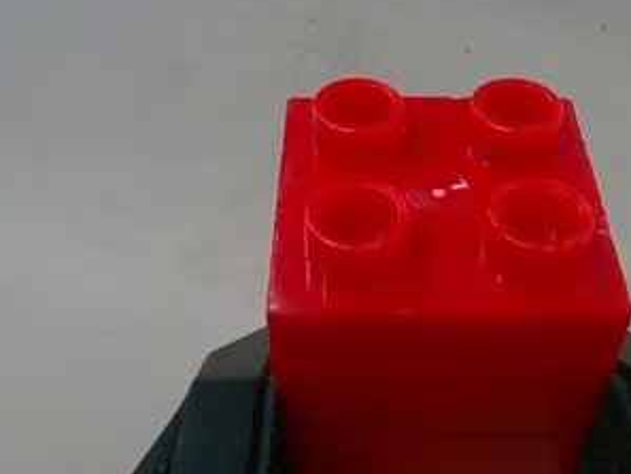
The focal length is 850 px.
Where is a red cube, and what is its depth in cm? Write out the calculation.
Pixel: (451, 309)
Opposite edges: (268, 302), (629, 302)
Apparent span = 629 - 268 = 361 px
Real span ≈ 3.0 cm
Depth = focal length × real span / apparent span = 850 × 3.0 / 361 = 7.1 cm
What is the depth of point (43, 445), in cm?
9.5
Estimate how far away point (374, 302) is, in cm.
7.0
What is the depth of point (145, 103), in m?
0.132
